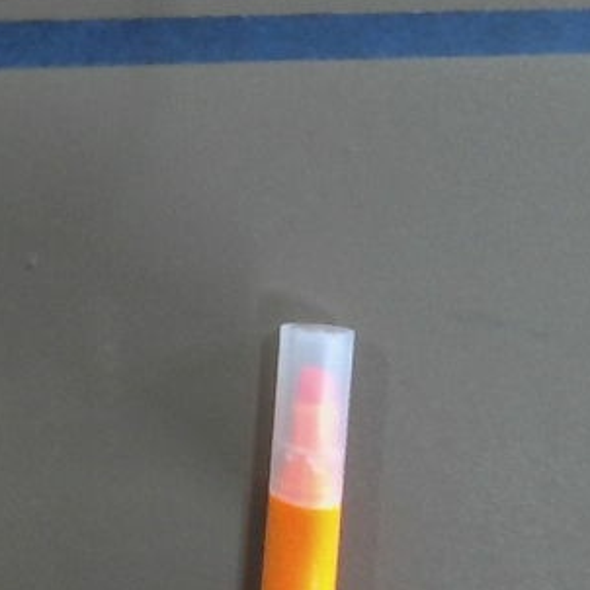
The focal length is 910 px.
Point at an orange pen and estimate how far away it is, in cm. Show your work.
Position in the image: (317, 352)
Endpoints: (271, 497), (341, 502)
Size in pixels = √((341 - 271)² + (502 - 497)²) = 70 px
Physical size ≈ 1.4 cm
Distance from the camera = focal length × physical size / size in pixels = 910 × 1.4 / 70 = 18.2 cm
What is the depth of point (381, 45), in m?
0.198
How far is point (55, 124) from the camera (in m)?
0.191
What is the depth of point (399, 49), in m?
0.198
